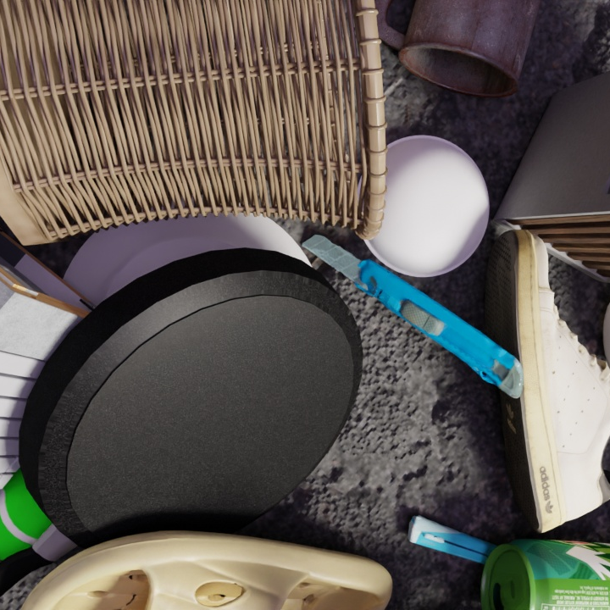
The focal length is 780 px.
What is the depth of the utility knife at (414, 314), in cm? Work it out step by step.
Opposite edges: (315, 234), (523, 386)
Actual size parallel to the image plane ≈ 18.7 cm
Size in pixels = √((523 − 315)² + (386 − 234)²) = 258 px
Distance = focal length × actual size ÷ size in pixels = 780 × 18.7 ÷ 258 = 56.5 cm
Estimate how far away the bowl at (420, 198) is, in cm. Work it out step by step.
Opposite edges: (427, 135), (427, 277)
Actual size parallel to the image plane ≈ 10.8 cm
Size in pixels = 277 − 135 = 142 px
Distance = focal length × actual size ÷ size in pixels = 780 × 10.8 ÷ 142 = 59.3 cm
